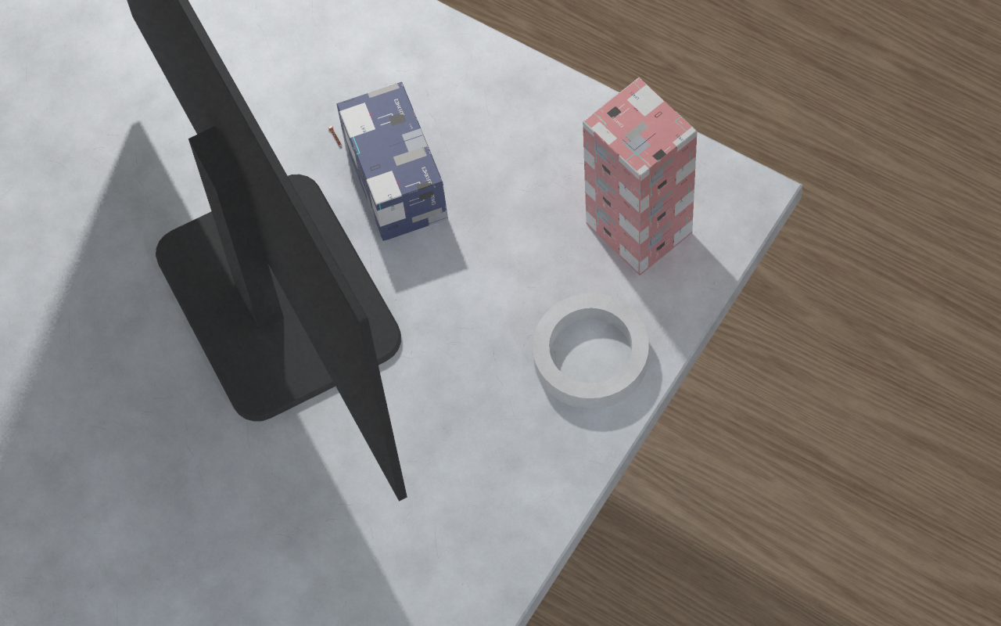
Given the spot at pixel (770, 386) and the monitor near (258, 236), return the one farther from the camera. The spot at pixel (770, 386) is further.
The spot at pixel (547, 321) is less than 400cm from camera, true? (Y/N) Y
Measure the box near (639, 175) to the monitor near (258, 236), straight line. They're about 34cm apart.
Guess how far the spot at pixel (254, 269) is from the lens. Its depth is about 217cm.
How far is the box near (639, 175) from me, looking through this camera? The box near (639, 175) sits about 212cm away.
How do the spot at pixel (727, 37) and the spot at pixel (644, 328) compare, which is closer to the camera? The spot at pixel (644, 328) is in front.
